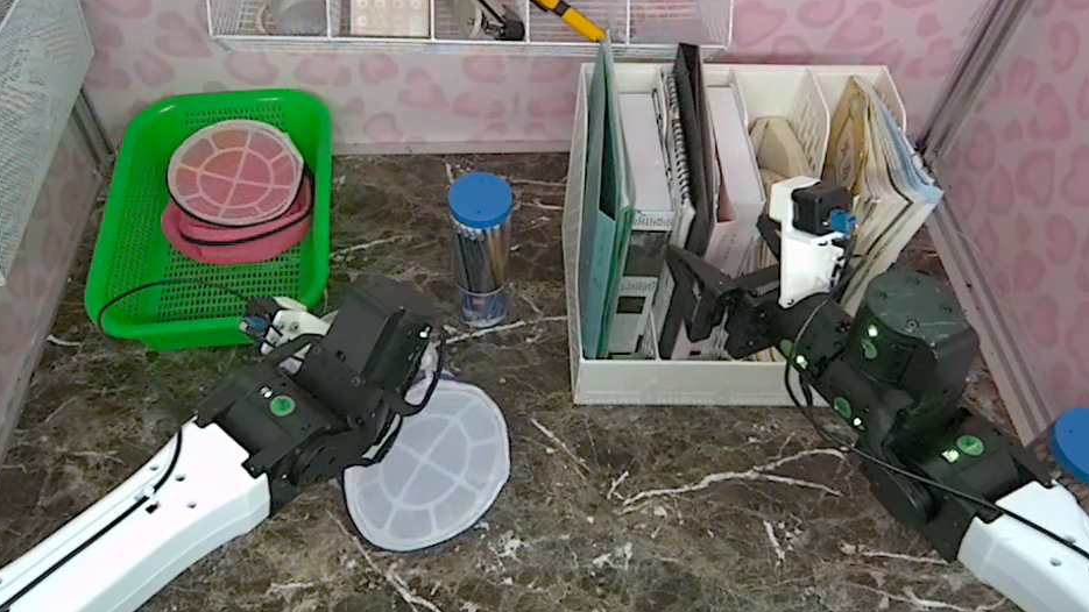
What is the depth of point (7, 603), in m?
0.433
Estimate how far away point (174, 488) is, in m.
0.493
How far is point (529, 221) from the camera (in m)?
1.149
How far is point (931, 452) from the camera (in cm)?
56.1
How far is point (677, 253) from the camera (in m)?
0.701
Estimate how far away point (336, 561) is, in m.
0.870
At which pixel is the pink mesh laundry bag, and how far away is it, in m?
(239, 190), 1.144 m
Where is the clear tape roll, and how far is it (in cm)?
(301, 12), 95.1 cm
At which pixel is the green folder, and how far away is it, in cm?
(607, 219), 74.8 cm
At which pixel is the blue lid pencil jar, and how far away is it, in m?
(479, 205), 0.902 m
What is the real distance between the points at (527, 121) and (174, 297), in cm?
52.8
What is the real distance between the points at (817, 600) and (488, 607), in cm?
31.8
